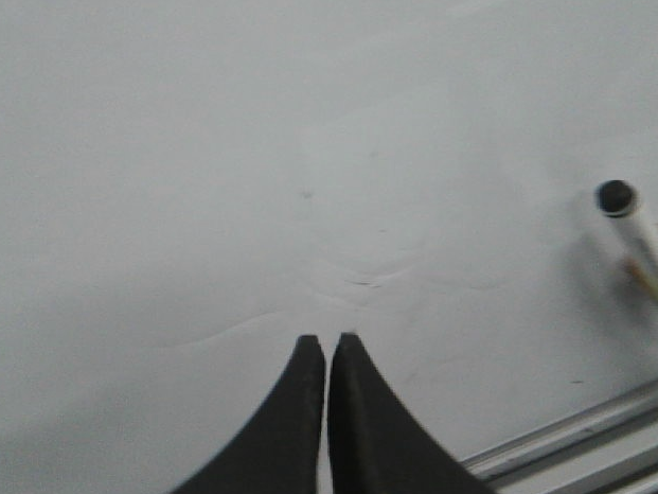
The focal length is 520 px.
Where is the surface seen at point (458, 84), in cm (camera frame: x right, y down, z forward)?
(4.9, -6.2, 19.7)

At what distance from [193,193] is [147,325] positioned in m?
0.06

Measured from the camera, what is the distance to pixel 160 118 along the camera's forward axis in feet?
0.61

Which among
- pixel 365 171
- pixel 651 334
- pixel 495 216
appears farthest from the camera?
pixel 651 334

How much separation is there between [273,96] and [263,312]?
91 millimetres

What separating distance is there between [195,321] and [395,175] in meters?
0.10

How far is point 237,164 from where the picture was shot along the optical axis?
19.4cm

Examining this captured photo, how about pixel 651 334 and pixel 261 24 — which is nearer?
pixel 261 24

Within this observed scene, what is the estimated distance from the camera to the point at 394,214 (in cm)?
21.7

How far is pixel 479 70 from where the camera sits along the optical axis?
19.7 centimetres

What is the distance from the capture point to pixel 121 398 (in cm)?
22.7

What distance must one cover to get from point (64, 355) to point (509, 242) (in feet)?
0.63

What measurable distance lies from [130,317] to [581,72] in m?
0.20

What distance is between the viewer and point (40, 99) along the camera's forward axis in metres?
0.18

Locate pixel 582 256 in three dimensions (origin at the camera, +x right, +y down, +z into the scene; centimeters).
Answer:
(11.9, 0.4, 24.9)

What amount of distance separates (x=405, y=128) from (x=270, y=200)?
59mm

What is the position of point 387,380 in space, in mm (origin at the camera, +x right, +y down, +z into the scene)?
(29, 65, 260)

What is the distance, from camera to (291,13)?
7.14 inches

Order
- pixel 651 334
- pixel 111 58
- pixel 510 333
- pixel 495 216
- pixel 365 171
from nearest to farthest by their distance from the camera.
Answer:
pixel 111 58, pixel 365 171, pixel 495 216, pixel 510 333, pixel 651 334

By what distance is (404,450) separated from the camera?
7.3cm

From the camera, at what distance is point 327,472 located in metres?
0.11

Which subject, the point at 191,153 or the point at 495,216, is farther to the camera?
the point at 495,216

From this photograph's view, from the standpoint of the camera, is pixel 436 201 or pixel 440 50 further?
pixel 436 201
